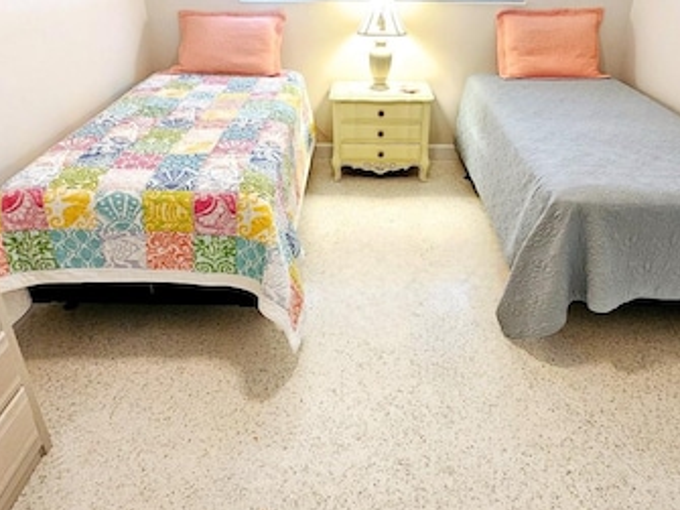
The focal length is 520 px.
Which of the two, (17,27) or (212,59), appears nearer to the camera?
(17,27)

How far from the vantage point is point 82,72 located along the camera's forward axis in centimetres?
235

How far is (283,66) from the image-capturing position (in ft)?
9.96

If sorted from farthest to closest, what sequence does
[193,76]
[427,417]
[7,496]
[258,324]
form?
[193,76] > [258,324] > [427,417] > [7,496]

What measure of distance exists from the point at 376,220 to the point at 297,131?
625 mm

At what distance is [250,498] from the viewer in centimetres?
144

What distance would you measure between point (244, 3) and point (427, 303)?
6.78 feet

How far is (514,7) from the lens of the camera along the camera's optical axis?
111 inches

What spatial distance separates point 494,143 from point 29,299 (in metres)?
1.96

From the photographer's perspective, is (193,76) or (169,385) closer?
(169,385)

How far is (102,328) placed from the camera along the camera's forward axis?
199 centimetres

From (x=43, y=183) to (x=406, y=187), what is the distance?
186cm

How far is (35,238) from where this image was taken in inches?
66.4

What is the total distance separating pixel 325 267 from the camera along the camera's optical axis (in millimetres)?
2299

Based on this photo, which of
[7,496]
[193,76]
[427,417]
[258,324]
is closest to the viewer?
[7,496]

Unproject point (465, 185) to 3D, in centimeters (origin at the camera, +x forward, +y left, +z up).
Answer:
(297, -74, 42)

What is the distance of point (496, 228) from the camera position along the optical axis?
87.1 inches

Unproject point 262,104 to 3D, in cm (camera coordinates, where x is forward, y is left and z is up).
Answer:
(235, 36, 72)

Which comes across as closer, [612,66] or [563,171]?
[563,171]

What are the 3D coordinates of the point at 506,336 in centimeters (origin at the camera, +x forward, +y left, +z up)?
(186, -59, -27)

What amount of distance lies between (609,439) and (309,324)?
1028 millimetres

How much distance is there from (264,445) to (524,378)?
0.84 m

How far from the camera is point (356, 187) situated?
295 centimetres
